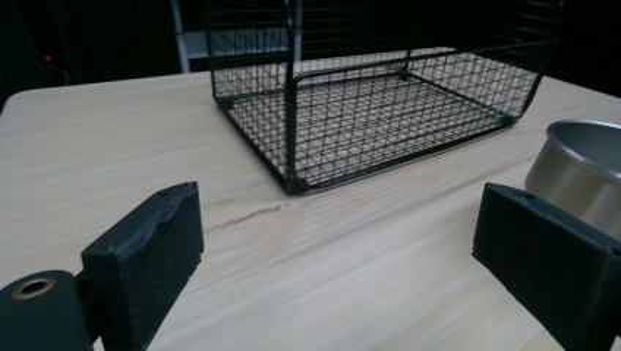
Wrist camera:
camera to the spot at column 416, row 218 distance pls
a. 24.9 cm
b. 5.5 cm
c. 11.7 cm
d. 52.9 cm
a
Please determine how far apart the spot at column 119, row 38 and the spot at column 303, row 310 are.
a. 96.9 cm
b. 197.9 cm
b
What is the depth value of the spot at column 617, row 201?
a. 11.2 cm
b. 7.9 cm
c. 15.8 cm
c
